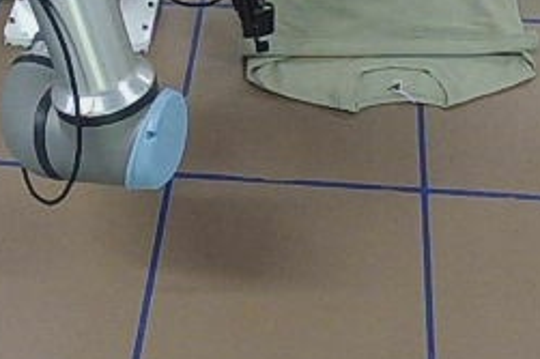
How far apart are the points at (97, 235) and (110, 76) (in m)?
0.41
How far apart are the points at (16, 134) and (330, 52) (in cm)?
65.2
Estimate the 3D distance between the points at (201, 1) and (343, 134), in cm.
40.1
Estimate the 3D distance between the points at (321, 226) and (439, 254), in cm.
17.9
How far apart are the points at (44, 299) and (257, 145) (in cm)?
41.2
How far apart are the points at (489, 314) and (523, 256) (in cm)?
11.6
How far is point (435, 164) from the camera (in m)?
1.27
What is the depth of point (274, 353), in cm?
108.0
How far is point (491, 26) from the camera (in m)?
1.42
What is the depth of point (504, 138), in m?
1.30
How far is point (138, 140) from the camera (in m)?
0.85
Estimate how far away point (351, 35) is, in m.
1.42
